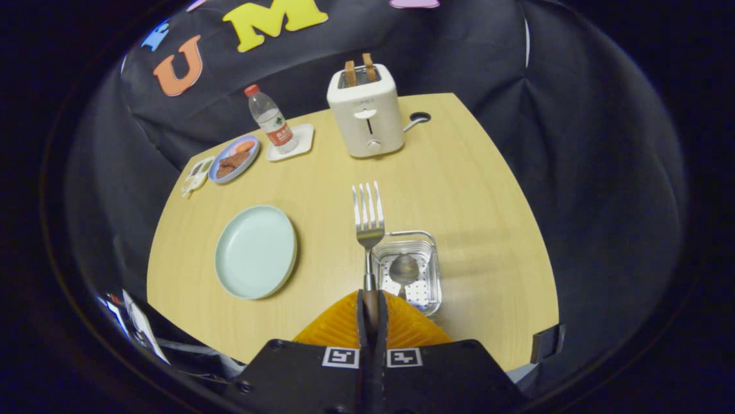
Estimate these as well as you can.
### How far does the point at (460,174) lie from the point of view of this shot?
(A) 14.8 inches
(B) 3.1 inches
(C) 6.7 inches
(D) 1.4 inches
A

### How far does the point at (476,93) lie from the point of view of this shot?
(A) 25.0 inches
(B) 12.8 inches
A

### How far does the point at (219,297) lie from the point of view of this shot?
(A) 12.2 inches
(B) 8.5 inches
A

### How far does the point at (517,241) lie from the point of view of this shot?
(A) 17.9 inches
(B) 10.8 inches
B

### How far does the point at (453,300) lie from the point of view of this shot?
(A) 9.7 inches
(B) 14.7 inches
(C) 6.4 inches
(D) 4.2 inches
A

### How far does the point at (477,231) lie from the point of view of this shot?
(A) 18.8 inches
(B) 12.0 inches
B

